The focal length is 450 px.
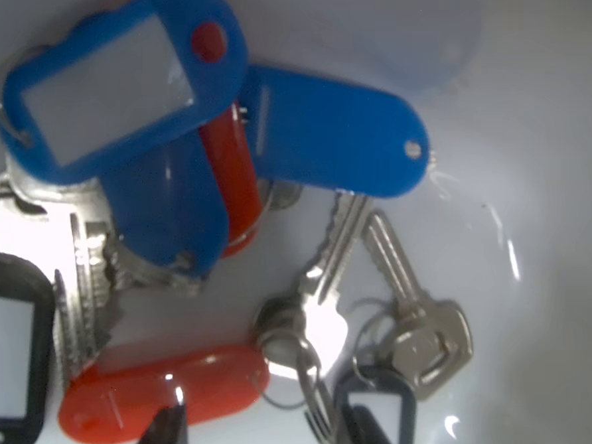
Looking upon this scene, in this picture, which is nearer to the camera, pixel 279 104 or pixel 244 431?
pixel 279 104

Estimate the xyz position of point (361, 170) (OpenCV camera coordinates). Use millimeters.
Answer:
(14, -11, 97)

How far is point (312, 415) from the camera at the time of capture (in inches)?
5.02

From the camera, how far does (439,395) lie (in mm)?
138

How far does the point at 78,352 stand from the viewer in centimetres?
10.3

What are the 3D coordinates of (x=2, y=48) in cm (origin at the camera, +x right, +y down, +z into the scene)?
(-5.7, -3.2, 8.0)

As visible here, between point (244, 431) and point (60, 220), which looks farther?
point (244, 431)

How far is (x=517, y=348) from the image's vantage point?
139mm

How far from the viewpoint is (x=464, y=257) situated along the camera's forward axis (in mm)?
125

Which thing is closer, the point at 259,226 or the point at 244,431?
the point at 259,226

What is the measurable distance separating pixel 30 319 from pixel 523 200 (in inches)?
4.87

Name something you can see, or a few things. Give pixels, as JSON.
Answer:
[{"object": "red tag", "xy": [162, 395]}]

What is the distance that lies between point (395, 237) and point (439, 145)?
24mm

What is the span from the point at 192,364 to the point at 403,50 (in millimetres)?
87

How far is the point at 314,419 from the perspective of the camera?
0.420 feet

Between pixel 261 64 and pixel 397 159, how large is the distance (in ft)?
0.117

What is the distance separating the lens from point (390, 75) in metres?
0.103

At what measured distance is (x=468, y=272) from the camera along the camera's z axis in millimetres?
127
